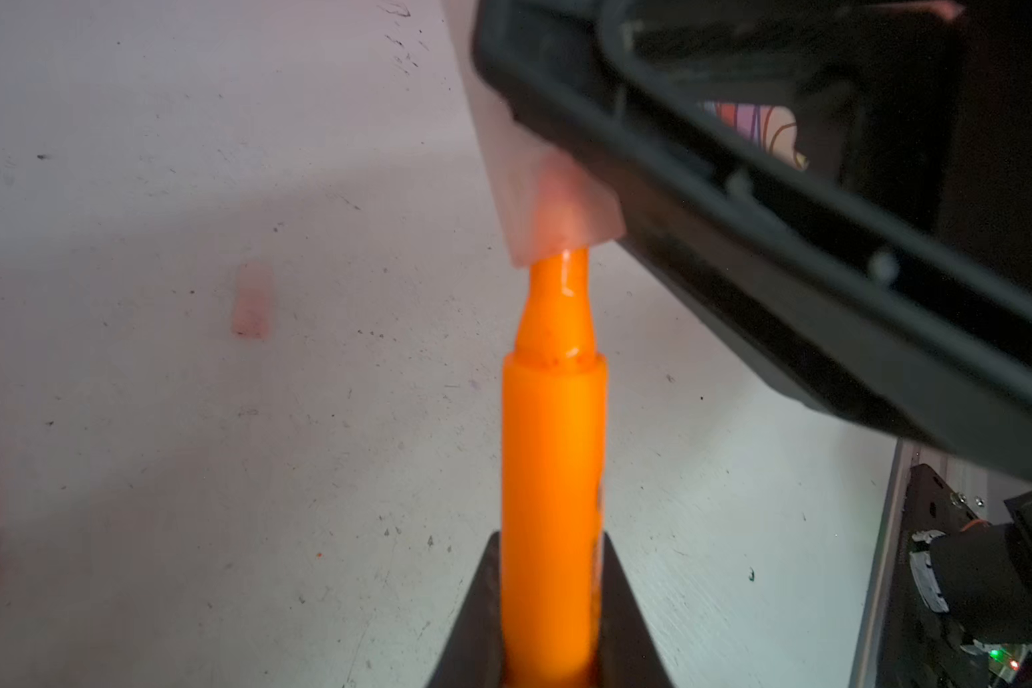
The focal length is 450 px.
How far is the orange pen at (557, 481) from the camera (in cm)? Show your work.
True size ≈ 1.3 cm
Opposite edges: (502, 480), (600, 482)
Apparent size = √((600 - 502)² + (482 - 480)²) = 98 px
Distance from the camera = focal length · true size / apparent size = 450 · 1.3 / 98 = 6.0 cm
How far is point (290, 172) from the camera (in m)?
0.283
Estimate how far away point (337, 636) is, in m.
0.179
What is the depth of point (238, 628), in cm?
16.8
